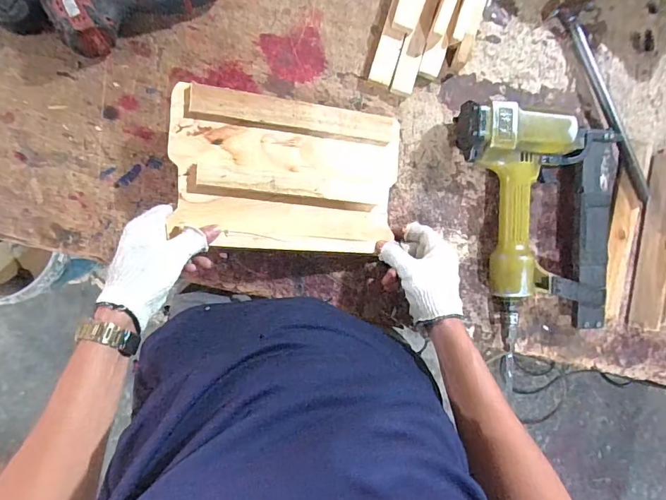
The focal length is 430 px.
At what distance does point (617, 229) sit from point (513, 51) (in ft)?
0.96

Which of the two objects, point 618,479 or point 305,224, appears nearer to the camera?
point 305,224

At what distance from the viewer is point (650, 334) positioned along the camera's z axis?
2.049ft

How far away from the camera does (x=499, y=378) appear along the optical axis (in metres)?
1.38

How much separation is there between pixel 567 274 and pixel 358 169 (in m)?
0.33

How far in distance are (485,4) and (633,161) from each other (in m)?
0.30

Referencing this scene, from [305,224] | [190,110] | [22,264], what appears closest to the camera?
[190,110]

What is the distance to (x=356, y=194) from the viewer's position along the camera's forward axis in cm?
55.3

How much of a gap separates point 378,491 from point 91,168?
1.632ft

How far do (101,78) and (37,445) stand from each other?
1.383ft

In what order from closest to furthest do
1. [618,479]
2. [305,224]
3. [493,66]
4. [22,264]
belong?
[305,224] → [493,66] → [22,264] → [618,479]

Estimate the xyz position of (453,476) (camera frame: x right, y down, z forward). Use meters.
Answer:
(0.091, 0.172, 0.324)

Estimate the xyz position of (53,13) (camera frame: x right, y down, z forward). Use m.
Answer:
(-0.311, -0.263, 0.476)

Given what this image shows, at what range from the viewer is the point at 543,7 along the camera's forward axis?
608 millimetres

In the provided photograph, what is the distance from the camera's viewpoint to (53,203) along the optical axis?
533mm

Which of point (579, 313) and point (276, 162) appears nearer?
point (276, 162)

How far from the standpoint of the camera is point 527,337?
1.993ft

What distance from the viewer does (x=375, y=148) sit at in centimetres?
56.5

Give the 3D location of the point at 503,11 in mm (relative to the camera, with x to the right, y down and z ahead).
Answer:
(239, -334, 599)

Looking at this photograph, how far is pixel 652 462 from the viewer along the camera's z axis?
1377 mm

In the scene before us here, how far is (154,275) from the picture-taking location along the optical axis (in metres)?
0.42

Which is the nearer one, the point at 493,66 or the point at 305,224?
the point at 305,224

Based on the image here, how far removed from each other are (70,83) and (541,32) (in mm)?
636
